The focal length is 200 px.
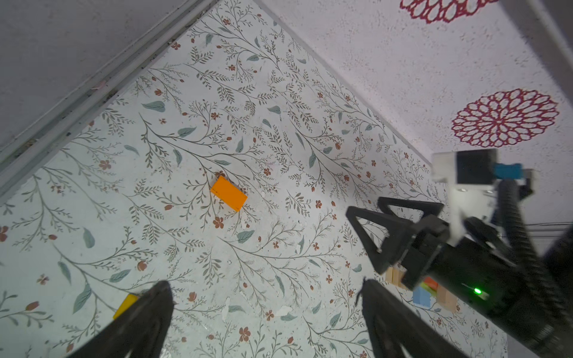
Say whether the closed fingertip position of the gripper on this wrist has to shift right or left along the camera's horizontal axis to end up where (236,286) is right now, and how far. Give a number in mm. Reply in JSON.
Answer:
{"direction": "left", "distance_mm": 54}

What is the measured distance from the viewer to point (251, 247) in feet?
1.135

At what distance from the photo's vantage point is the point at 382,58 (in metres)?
0.506

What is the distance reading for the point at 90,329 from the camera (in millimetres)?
245

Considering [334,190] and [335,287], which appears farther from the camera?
[334,190]

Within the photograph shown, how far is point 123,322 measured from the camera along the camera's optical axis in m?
0.070

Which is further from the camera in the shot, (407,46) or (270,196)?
(407,46)

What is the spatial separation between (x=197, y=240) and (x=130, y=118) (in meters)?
0.206

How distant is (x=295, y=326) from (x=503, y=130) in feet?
2.179

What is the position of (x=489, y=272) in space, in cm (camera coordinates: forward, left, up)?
(18.9, -20.6, -8.4)

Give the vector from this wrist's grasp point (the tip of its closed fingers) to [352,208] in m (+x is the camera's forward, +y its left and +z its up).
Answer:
(0.180, -0.111, 0.010)

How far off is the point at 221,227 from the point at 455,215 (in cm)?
30.5

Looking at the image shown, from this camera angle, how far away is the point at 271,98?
0.438 metres

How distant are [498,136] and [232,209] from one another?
696 millimetres

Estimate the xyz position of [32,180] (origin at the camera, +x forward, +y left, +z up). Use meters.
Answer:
(0.255, 0.300, -0.005)

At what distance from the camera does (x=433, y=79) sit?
490 millimetres

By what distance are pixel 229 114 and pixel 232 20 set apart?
220mm

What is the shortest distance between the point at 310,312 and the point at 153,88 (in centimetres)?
45.6

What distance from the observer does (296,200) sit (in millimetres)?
404

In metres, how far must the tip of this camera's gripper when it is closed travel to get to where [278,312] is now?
0.294

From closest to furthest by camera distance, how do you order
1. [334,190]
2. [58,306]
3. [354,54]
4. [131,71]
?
1. [58,306]
2. [131,71]
3. [334,190]
4. [354,54]

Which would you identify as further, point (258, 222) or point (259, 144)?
point (259, 144)

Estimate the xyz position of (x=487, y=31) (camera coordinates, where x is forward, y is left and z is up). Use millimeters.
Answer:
(387, -416, 260)

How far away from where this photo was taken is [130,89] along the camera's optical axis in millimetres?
327

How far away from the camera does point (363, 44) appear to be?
500 millimetres

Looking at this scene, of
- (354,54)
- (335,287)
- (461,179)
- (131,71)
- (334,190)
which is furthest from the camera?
(354,54)

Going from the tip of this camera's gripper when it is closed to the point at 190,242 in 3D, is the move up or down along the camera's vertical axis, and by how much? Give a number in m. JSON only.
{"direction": "down", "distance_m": 0.043}
